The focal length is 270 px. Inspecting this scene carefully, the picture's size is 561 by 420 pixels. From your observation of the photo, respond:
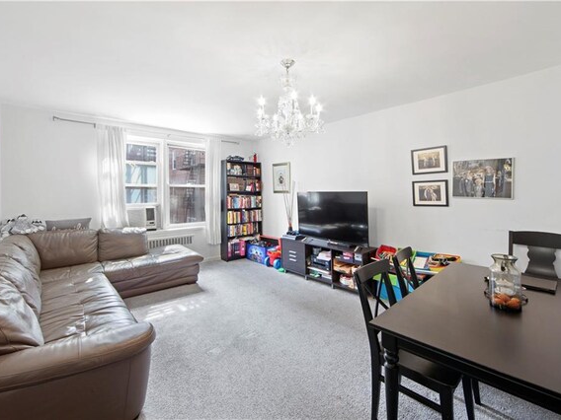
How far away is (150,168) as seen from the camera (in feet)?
15.7

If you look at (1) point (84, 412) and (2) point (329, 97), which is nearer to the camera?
(1) point (84, 412)

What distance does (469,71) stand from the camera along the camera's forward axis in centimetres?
248

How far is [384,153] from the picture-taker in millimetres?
3631

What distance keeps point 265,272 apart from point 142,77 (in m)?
3.17

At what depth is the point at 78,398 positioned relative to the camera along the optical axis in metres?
1.32

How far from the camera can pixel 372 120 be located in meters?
3.75

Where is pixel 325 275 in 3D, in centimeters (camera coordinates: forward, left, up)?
(392, -67, -96)

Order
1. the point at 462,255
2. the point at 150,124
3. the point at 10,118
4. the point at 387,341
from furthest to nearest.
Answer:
the point at 150,124
the point at 10,118
the point at 462,255
the point at 387,341

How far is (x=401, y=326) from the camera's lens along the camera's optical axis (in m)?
1.20

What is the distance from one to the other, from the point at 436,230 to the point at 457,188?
55cm

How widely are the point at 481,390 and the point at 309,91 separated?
117 inches

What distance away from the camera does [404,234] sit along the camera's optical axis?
11.4 feet

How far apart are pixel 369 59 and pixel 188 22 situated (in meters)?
1.46

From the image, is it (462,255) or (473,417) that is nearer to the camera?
(473,417)

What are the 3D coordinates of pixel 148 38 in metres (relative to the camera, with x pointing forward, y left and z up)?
(2.00, 0.96, 1.26)

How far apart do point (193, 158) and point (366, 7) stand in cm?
426

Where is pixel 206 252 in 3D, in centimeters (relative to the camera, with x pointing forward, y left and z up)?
(534, 144, -85)

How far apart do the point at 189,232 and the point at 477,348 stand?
478 centimetres

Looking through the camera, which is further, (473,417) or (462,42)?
(462,42)

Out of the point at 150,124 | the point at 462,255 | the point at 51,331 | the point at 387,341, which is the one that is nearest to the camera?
the point at 387,341

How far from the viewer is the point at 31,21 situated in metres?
1.82

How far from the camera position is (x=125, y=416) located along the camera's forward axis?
1.51 metres
